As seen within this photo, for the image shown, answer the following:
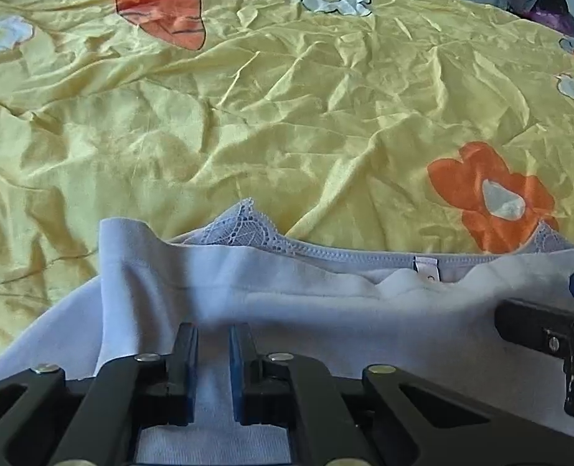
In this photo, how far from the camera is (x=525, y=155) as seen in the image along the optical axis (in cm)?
31.2

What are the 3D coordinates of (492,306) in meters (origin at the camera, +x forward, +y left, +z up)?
(0.191, -0.092, -0.032)

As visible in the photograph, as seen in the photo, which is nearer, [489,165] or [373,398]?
[373,398]

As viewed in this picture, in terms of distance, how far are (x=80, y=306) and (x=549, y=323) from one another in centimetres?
17.8

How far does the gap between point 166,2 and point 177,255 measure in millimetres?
306

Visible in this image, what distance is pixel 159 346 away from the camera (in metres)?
0.15

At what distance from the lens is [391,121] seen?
0.995 ft

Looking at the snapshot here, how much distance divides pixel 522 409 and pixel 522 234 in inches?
4.63

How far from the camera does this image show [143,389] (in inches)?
3.44

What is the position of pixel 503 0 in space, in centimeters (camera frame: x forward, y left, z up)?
(130.8, -75.9, 75.8)

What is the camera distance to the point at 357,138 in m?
0.28

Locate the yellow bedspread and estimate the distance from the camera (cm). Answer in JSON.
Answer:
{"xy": [218, 108], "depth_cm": 28.3}

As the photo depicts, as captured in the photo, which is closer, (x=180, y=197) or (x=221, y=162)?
(x=180, y=197)

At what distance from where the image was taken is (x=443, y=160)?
28.5cm

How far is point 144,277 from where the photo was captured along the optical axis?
0.545 feet

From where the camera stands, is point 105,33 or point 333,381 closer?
point 333,381

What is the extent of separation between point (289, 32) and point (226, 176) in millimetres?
205

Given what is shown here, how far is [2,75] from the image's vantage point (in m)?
0.27
